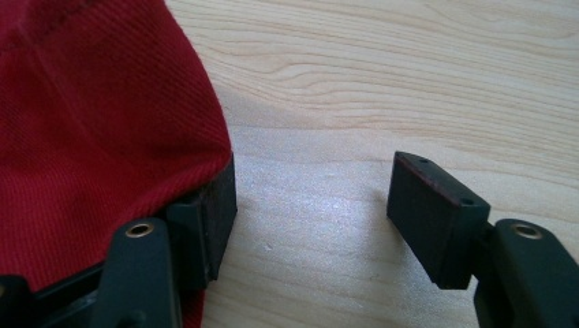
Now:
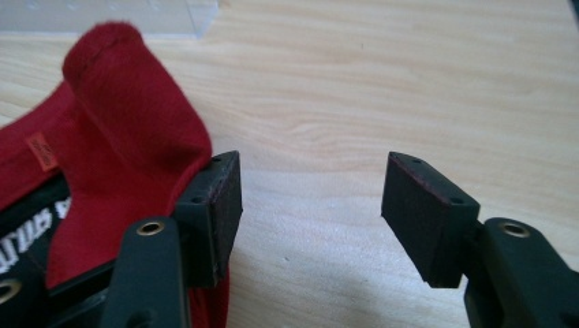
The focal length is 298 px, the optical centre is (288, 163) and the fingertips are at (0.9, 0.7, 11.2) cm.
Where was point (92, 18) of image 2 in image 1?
out of view
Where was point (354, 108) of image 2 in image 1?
[357, 49]
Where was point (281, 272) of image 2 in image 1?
[263, 265]
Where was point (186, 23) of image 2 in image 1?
out of view
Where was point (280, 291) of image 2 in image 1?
[261, 292]
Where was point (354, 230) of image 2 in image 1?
[359, 206]
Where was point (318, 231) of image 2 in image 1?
[312, 209]
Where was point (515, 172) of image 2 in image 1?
[559, 134]
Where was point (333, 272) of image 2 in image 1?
[333, 264]
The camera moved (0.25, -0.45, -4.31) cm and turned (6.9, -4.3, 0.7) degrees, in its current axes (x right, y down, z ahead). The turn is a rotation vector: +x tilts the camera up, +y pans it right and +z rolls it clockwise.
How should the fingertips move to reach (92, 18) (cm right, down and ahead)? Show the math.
Same point in image 1: out of view, so can't triangulate
Depth ~ 25.9 cm
Right of the camera ~ -17.3 cm
Down from the camera ~ -12.8 cm
Offset = (right, down, depth) - fingertips = (-17.3, -12.8, 25.9) - (0.9, 0.7, 11.2) = (-18.2, -13.5, 14.7) cm
If I closed now, would that point be between the fingertips? no
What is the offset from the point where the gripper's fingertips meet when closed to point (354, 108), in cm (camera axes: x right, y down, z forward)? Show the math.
Same point in image 1: (357, 49)
Lens distortion: small
Corrected for the turn = (357, 49) rotated by (-6.9, 4.3, -0.7) degrees = (377, 86)
Disparity in x = 377 - 354 = 23 px
Pixels from centre = 377 - 288 = 89 px
Depth = (focal length * move right - pixels from centre * move ahead) / disparity = (298 * 0.25 - 89 * (-4.31)) / 23 = (74.5 - (-383.59)) / 23 = 458.09 / 23 = 19.9 cm
Right of the camera = (x - centre x) * depth / focal length = (354 - 288) * 19.9 / 298 = 4.4 cm
Down from the camera = (y - centre y) * depth / focal length = (108 - 163) * 19.9 / 298 = -3.7 cm
Offset = (right, down, depth) - fingertips = (4.4, -3.7, 19.9) - (0.9, 0.7, 11.2) = (3.5, -4.4, 8.7) cm
If I closed now, would that point be between the fingertips? no
